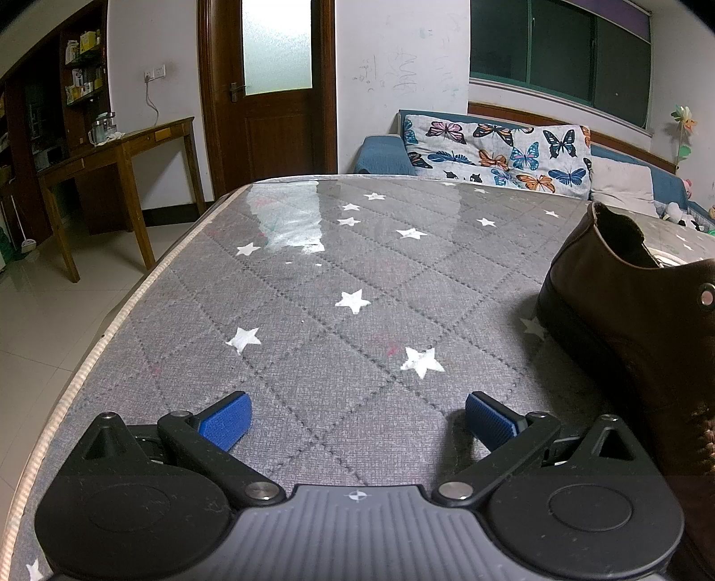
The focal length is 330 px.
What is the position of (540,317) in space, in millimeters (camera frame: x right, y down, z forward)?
(125, 4, 205)

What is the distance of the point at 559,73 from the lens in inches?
73.00

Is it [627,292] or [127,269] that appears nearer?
[627,292]

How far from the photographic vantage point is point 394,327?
201mm

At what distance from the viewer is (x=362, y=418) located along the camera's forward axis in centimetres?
14.9

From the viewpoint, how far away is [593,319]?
14.9 cm

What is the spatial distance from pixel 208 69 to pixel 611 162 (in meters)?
2.593

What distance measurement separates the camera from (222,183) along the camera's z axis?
196.1 centimetres

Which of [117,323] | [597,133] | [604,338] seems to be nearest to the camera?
[604,338]

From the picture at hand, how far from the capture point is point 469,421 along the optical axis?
0.443ft

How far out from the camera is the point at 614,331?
13.4 cm

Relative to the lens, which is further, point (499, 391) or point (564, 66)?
point (564, 66)

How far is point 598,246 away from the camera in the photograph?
142mm

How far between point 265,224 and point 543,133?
1834mm

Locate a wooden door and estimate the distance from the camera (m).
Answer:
(272,89), 1.818 m

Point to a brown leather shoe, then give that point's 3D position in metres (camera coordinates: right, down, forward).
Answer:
(634,322), at (0.133, 0.005, 0.119)

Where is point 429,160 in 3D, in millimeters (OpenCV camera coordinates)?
(351, -764, 1520)

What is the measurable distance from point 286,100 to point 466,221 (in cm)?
207.8

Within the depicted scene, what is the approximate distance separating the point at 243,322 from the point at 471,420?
0.487 feet
